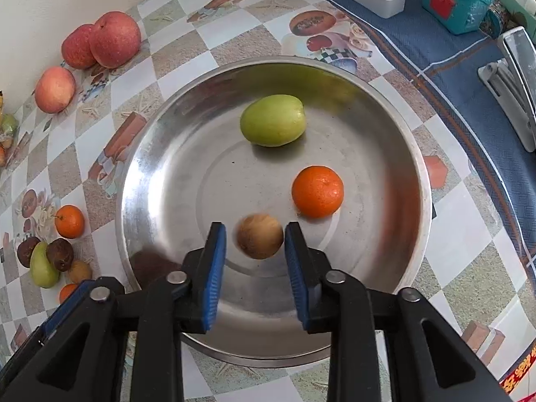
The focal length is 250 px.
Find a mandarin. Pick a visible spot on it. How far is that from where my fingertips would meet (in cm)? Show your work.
Where the fingertips would meet: at (254, 234), depth ~ 12.9 cm
Mandarin: at (317, 191), depth ~ 15.7 cm
Ahead = object depth - fingertip depth = 15.7 - 12.9 = 2.8 cm
Right of the fingertips ~ 4.0 cm
Down from the fingertips ~ -2.0 cm
Distance = sqrt(ahead**2 + right**2 + down**2) = sqrt(2.8**2 + 4.0**2 + (-2.0)**2) = 5.3 cm
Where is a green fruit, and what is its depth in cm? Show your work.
Pixel: (273, 120)
Edges: (240, 127), (305, 115)
Apparent size = sqrt((305 - 240)**2 + (127 - 115)**2) = 66 px
Physical size ~ 5.0 cm
Depth = focal length * physical size / apparent size = 250 * 5.0 / 66 = 18.9 cm
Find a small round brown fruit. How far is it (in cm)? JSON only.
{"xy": [260, 237], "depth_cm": 11.5}
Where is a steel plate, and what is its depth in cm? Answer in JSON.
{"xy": [155, 145], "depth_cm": 20.7}
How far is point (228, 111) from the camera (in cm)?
22.1
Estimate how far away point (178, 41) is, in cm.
27.8
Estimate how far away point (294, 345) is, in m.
0.13
